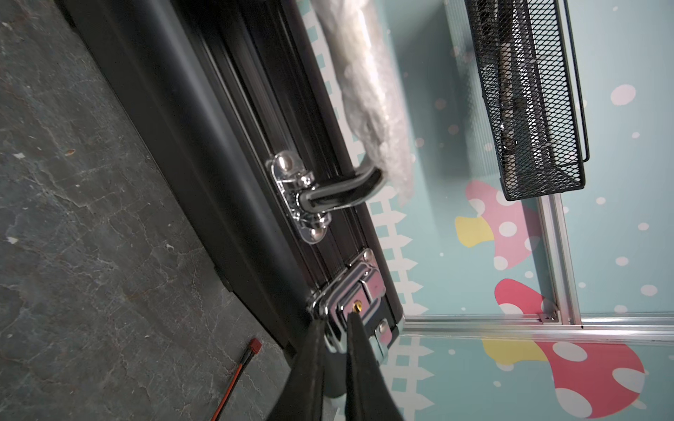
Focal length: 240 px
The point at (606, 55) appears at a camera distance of 40.5 cm.
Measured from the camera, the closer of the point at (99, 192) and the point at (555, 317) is the point at (99, 192).
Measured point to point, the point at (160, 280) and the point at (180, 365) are 7.7 cm apart.
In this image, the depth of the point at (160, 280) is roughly 22.0 cm.
